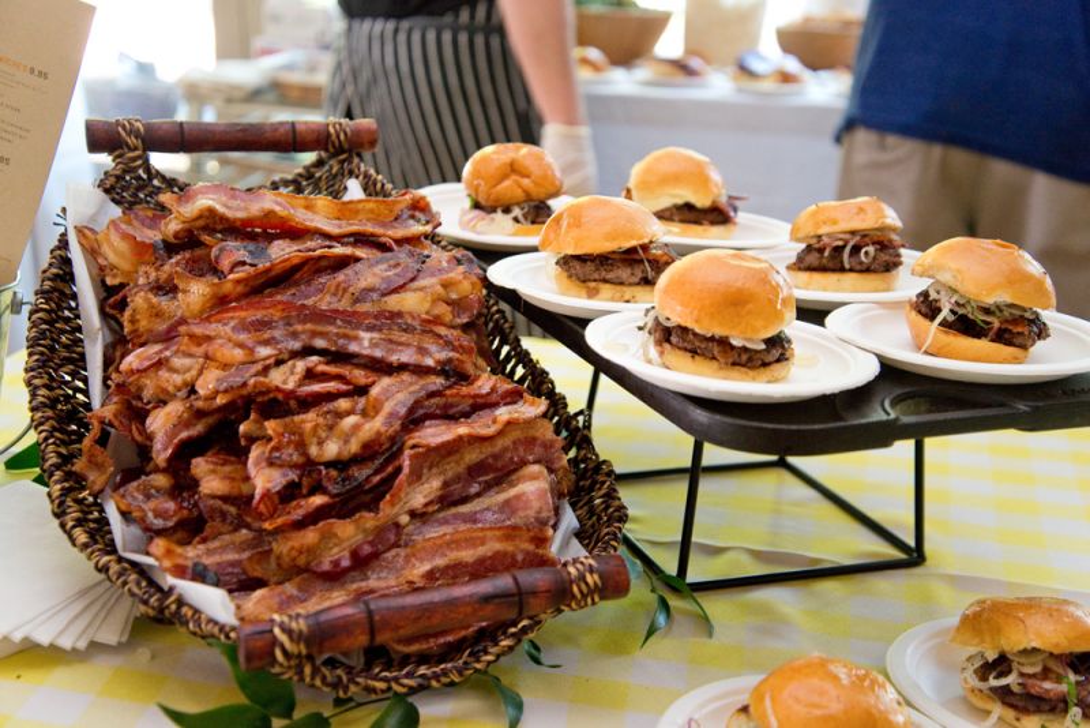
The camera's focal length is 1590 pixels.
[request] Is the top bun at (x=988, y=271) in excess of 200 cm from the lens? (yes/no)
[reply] No
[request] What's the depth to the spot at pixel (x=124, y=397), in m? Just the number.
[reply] 0.913
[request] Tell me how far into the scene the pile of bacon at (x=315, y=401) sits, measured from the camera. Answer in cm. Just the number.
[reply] 85.4
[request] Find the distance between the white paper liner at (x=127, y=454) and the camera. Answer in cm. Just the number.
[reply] 94.5
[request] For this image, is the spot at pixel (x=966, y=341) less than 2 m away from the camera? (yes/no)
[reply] Yes
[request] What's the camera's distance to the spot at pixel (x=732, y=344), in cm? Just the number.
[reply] 94.2
